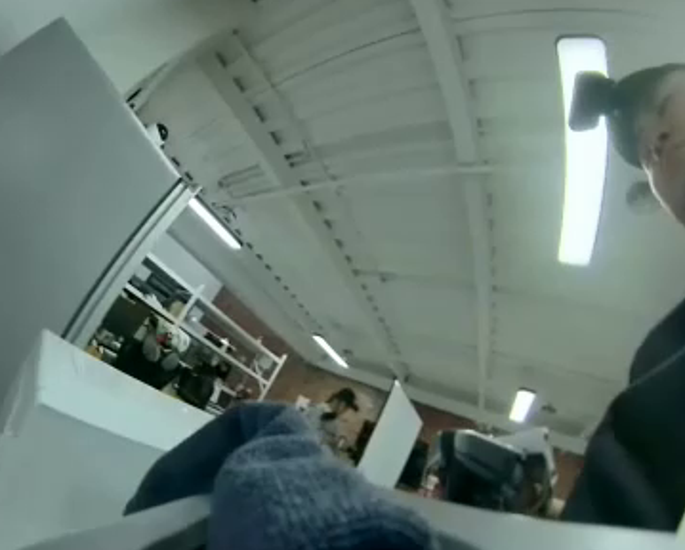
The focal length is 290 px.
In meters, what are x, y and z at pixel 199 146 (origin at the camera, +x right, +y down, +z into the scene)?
(-1.303, -1.298, 2.542)

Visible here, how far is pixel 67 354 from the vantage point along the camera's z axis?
0.267m

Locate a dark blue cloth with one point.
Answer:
(298,528)

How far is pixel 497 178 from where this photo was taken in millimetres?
1719

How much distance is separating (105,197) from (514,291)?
266.9 cm

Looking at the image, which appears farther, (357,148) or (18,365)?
(357,148)

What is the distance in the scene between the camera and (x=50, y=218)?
1.289 feet

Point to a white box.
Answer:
(79, 430)

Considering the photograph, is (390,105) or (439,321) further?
(439,321)

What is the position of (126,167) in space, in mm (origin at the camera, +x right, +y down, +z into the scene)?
(-453, -263, 529)

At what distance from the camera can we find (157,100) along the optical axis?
2.180 meters

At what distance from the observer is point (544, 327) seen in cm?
243.2

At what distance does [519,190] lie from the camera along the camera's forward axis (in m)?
1.697

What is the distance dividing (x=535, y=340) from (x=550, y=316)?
44.7cm

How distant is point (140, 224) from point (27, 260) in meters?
0.260

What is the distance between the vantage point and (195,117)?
2.246 metres

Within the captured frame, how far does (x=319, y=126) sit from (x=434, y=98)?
78.8cm

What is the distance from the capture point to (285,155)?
7.547 ft

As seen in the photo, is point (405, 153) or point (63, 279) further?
point (405, 153)
